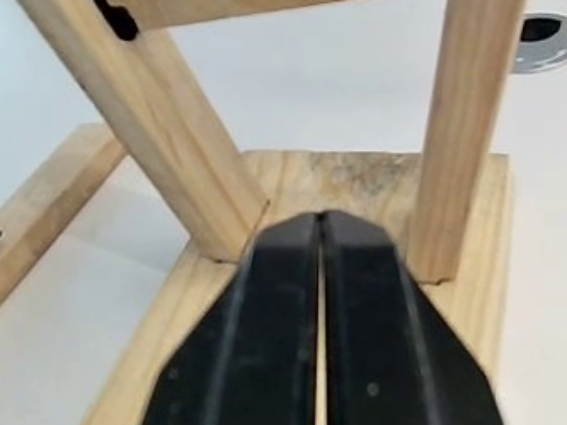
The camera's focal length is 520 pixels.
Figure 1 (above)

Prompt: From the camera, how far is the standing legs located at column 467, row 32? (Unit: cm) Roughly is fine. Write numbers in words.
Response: twelve centimetres

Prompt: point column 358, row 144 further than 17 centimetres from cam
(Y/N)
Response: Y

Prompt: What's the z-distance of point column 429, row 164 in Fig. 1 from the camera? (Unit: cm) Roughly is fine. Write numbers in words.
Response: fifteen centimetres

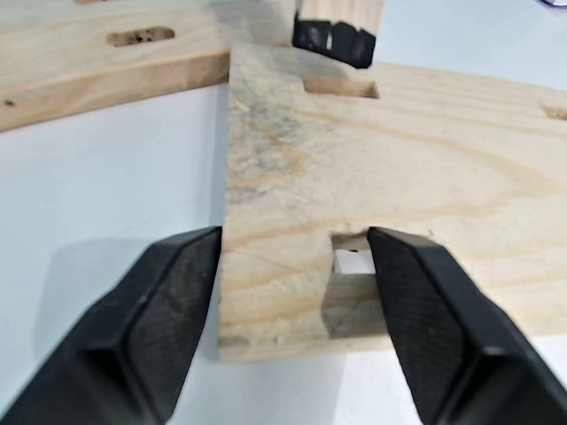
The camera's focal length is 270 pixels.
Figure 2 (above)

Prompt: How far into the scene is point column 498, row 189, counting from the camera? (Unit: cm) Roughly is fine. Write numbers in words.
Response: twelve centimetres

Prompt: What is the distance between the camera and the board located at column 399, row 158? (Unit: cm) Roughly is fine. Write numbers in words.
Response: twelve centimetres

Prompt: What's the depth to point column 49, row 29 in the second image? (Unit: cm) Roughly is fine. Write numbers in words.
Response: fourteen centimetres

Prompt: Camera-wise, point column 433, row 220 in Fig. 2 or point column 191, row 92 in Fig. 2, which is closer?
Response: point column 433, row 220 in Fig. 2

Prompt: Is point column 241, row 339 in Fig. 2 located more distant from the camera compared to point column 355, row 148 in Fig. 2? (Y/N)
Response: N

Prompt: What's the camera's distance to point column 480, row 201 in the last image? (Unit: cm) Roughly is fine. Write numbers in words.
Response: eleven centimetres

